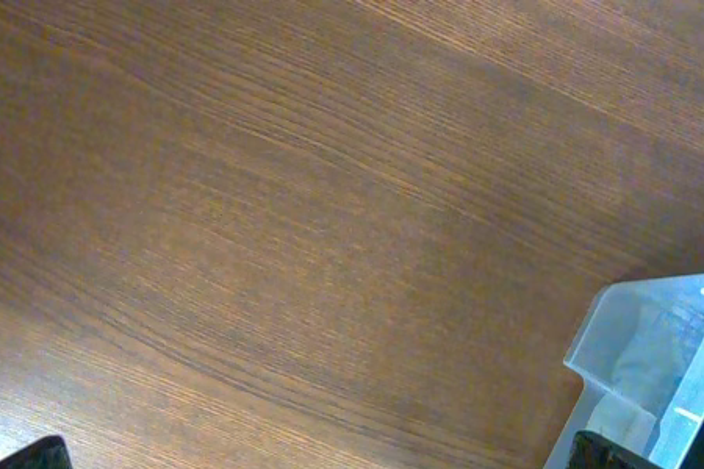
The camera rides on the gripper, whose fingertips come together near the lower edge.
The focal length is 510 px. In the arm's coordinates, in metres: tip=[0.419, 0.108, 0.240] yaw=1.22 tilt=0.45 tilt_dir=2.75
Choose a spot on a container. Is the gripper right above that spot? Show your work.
Container: at (664, 330)
Where the gripper would land: (315, 329)
Gap right in the picture ≈ 0.196 m
Gap up in the picture ≈ 0.007 m
Picture right, in the arm's axes = (cos(yaw), sin(yaw)) = (cos(1.22), sin(1.22)) = (0.344, 0.939)
Picture up, in the arm's axes = (-sin(yaw), cos(yaw)) = (-0.939, 0.344)
Move = gap right × picture right + gap up × picture up = 0.196 × (0.344, 0.939) + 0.007 × (-0.939, 0.344) = (0.061, 0.186) m
New position = tip + move = (0.419, 0.108) + (0.061, 0.186) = (0.480, 0.294) m
Distance to move = √(0.061² + 0.186²) = 0.196 m
Lined up (within 0.02 m)? 0.196 ≥ 0.02, so no
